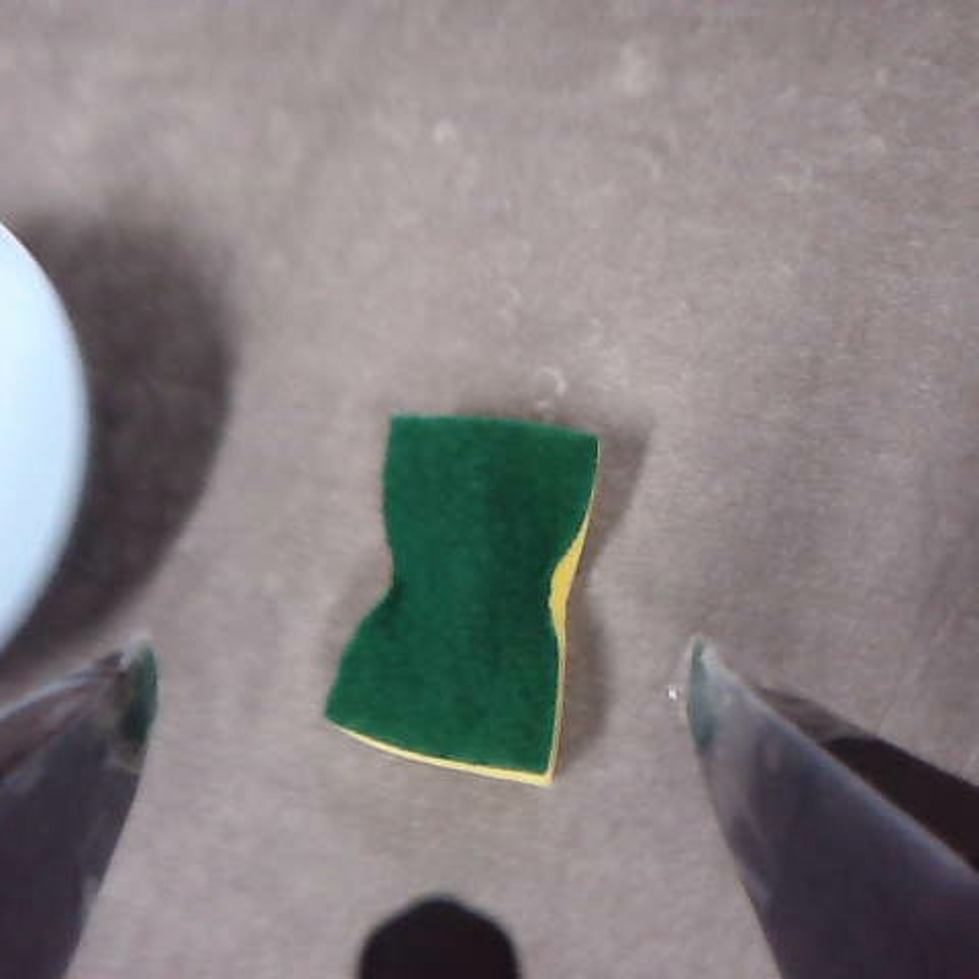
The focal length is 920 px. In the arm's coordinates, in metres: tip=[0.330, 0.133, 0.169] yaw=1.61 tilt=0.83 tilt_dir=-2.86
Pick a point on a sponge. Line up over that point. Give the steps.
Sponge: at (455, 663)
Spot straight below the gripper: (538, 776)
Offset right in the picture: about -0.021 m
Offset up in the picture: about 0.030 m
Picture right, in the arm's axes = (cos(yaw), sin(yaw)) = (cos(1.61), sin(1.61)) = (-0.039, 0.999)
Picture up, in the arm's axes = (-sin(yaw), cos(yaw)) = (-0.999, -0.039)
Move = offset right * picture right + offset up * picture up = -0.021 * (-0.039, 0.999) + 0.030 * (-0.999, -0.039) = (-0.029, -0.022) m
Goal = tip + move = (0.330, 0.133) + (-0.029, -0.022) = (0.301, 0.111) m
Distance to move = sqrt((-0.029)^2 + (-0.022)^2) = 0.036 m
Lined up already (within 0.02 m)? 0.036 >= 0.02, so no
